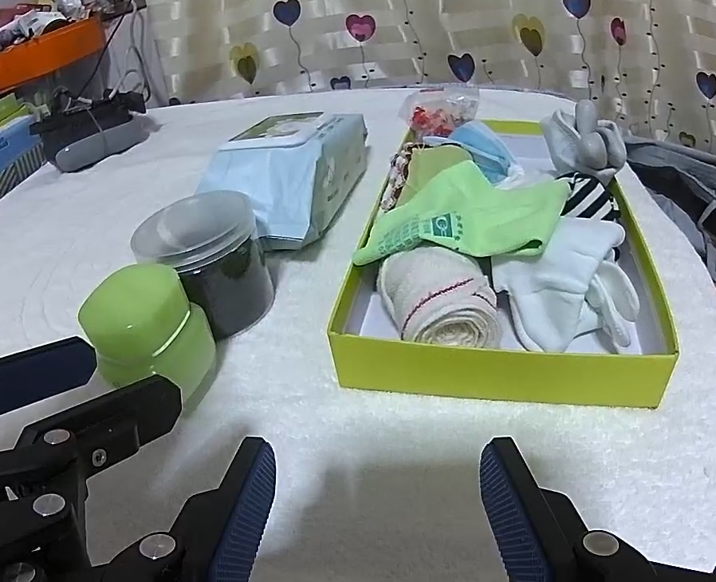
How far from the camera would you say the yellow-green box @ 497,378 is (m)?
0.198 metres.

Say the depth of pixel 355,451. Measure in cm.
19.8 centimetres.

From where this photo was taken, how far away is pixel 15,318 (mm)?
310 millimetres.

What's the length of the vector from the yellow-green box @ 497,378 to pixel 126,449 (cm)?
14.5 centimetres.

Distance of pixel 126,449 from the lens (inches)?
4.7 inches.

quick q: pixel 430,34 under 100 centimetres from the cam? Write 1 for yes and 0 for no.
1

